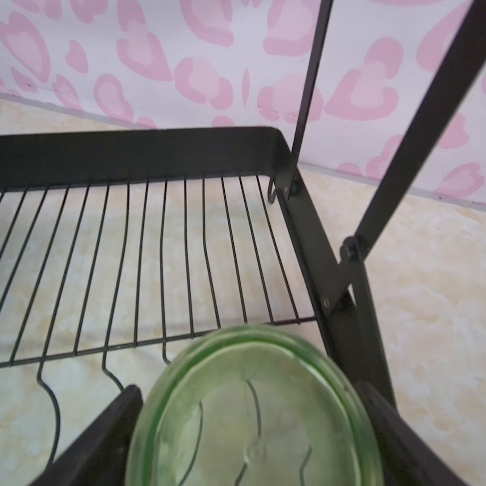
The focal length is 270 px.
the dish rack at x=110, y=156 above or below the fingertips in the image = Above.
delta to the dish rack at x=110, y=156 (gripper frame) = Left 11.9 cm; up 4.6 cm; forward 18.1 cm.
